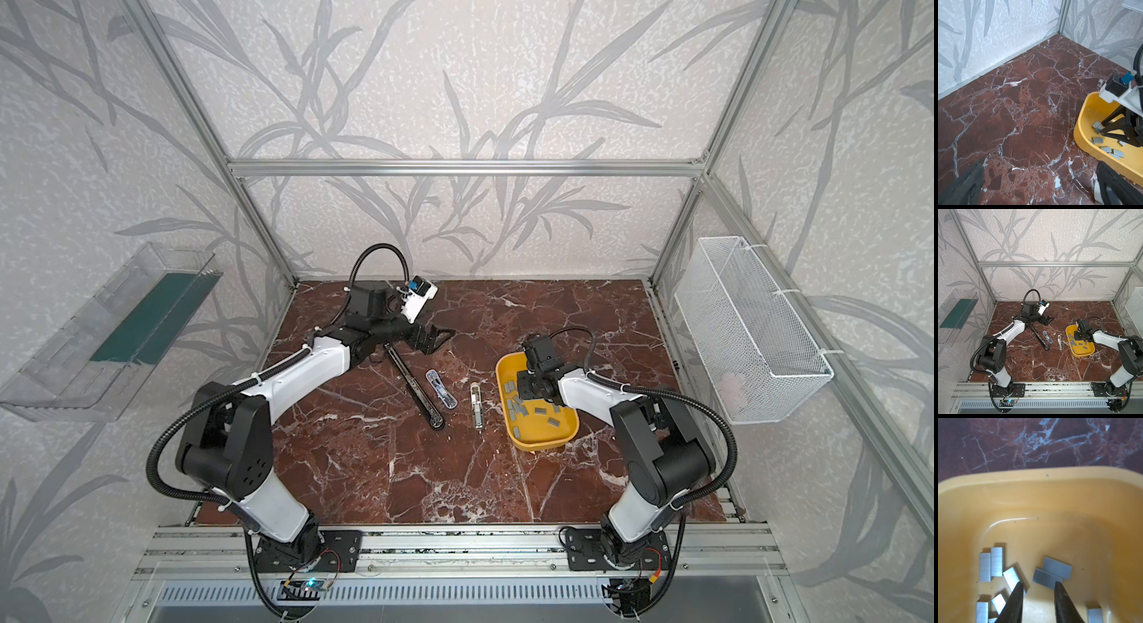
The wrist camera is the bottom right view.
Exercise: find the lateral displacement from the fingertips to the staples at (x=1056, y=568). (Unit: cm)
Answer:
1.9 centimeters to the right
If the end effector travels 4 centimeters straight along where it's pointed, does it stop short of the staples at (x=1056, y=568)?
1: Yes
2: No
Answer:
2
